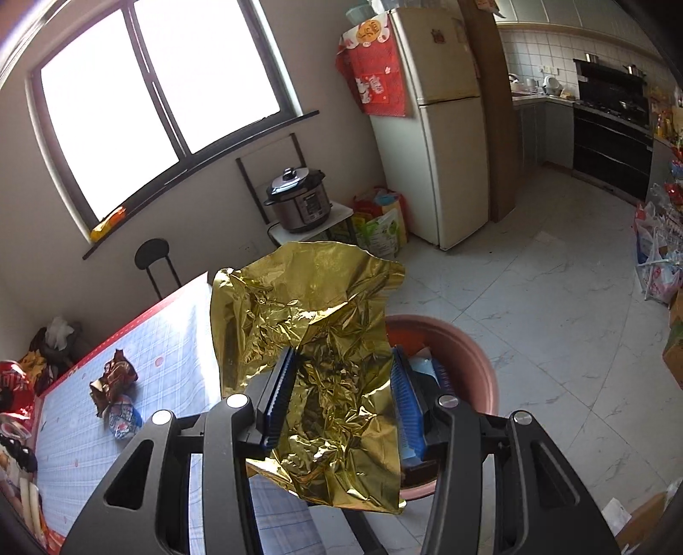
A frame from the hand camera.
Q1. Tell me which of the point at (452, 159) and the point at (356, 170) is more distant from the lens.
A1. The point at (356, 170)

Q2. Is it more than 60 cm from the camera to the point at (158, 294)? Write 1 for yes and 0 for no.
A2. 1

Q3. How far away from the viewer does the gold foil sheet at (311, 341) sit?
A3. 11.4 cm

Q4. The point at (448, 245) further away than the pink bin at (474, 363)? Write 1 for yes and 0 for no.
A4. 1

Q5. Calculate the distance from the gold foil sheet at (311, 341) to the pink bin at (474, 363).
A5. 28.1 cm

Q6. How much extra depth does the point at (424, 276) have over the point at (489, 462)?
A6. 76.4 cm

Q7. Tell me how far into the scene the point at (478, 264) sits, measured from the camera.
A7. 136.0 cm

